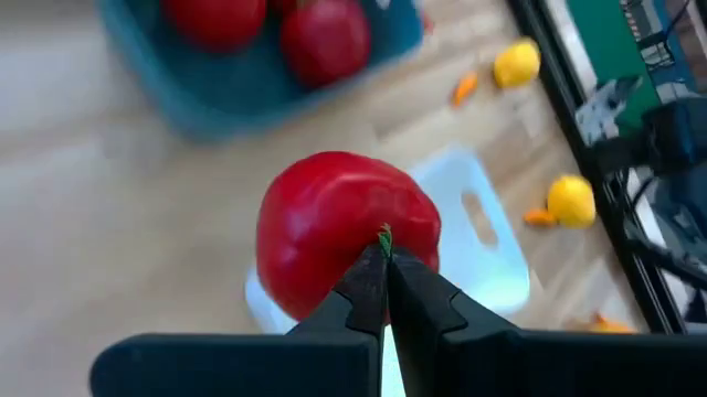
Operator: How much distance separates the camera from the surface at (357, 304) in millimeters?
Robot: 67 mm.
Operator: Which of these is closer to the viewer: the surface at (546, 188) or the surface at (421, 281)?
Robot: The surface at (421, 281) is in front.
Operator: how far away is the surface at (221, 236) from the camera in this shot
Answer in millimeters.
Robot: That's 250 mm.
Operator: what depth is the surface at (115, 52) at
Answer in millimeters.
Robot: Roughly 232 mm.
Operator: I'd like the distance from the camera to the surface at (623, 24). Answer in millimeters.
Robot: It's 1164 mm away.
Operator: how far the surface at (221, 236) from the surface at (357, 304)
Answer in millimeters.
Robot: Just about 206 mm.
Operator: Could you estimate how far the surface at (81, 114) is from the camera in millimeters?
Robot: Depth: 218 mm.
Operator: Checking: how far is the surface at (623, 24) from the surface at (546, 188) in millimeters?
Robot: Around 1081 mm, point to point.
